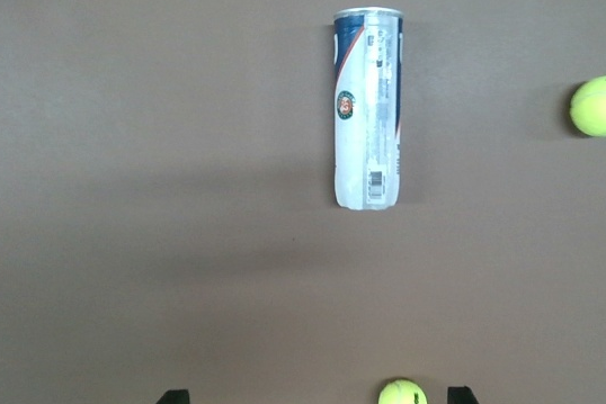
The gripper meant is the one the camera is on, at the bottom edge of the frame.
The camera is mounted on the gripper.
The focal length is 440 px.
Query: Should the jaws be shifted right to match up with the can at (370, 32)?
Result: Yes
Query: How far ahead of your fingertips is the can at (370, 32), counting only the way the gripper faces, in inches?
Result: 11.8 inches
